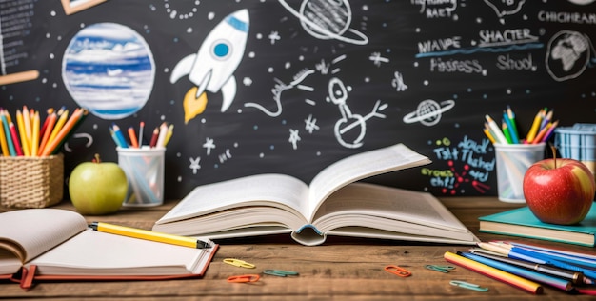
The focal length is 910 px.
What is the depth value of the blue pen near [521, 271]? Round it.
83 cm.
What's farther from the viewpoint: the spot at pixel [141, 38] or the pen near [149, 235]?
The spot at pixel [141, 38].
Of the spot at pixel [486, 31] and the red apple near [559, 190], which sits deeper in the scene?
The spot at pixel [486, 31].
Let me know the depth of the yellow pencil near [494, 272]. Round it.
84 cm.
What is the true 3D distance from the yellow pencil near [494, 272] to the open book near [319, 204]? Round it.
21 cm.
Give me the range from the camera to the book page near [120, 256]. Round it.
87 cm.
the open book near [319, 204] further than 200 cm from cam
Nope.
